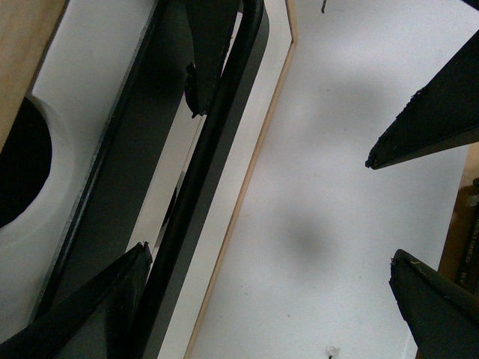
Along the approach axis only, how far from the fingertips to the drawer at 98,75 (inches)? Looks like 0.7 in.
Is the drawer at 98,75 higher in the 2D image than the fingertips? Yes.
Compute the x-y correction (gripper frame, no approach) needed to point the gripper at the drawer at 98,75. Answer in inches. Go 2.0 in left and 2.1 in up.
